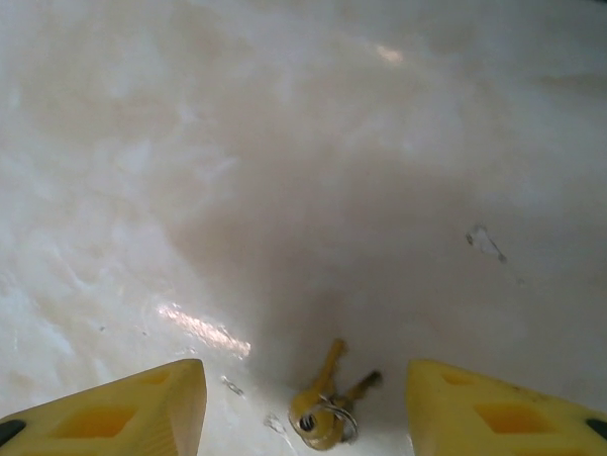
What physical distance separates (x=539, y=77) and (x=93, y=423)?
128mm

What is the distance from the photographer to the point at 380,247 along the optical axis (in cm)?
11.2

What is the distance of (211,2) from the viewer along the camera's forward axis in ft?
0.405

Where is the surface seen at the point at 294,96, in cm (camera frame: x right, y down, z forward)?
(-0.3, -3.9, 11.8)

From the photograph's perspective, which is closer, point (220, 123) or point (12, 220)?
point (220, 123)

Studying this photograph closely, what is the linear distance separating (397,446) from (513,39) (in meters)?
0.115

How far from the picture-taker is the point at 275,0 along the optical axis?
0.119 m

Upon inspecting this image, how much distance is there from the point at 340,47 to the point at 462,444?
10.2cm

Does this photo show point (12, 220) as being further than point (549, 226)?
Yes

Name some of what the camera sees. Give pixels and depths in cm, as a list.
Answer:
- table (283, 133): 11.9 cm
- key (323, 413): 11.5 cm

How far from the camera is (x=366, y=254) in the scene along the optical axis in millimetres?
113

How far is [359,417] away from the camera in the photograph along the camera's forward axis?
114mm

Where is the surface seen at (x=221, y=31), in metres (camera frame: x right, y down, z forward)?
(-0.025, -0.061, 0.123)

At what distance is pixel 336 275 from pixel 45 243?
105 mm

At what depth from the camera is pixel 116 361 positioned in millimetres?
134

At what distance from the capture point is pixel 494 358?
0.346 ft

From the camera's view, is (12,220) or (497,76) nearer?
(497,76)

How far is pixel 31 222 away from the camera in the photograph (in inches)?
5.57
